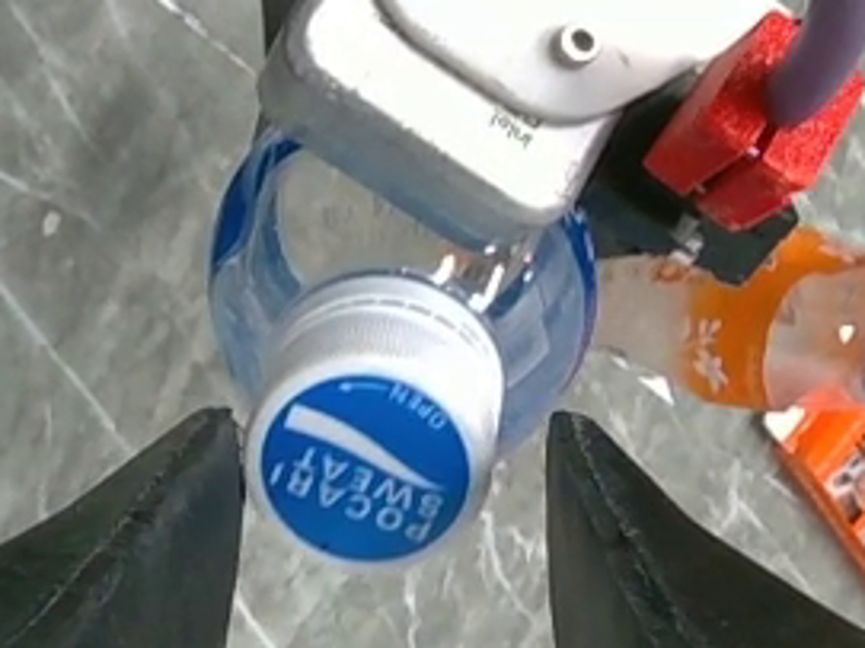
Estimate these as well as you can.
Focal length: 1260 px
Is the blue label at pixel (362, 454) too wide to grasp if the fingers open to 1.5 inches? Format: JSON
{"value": false}
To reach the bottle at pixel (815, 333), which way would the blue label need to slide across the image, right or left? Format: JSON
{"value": "right"}
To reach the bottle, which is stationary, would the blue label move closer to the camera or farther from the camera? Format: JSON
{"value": "farther"}
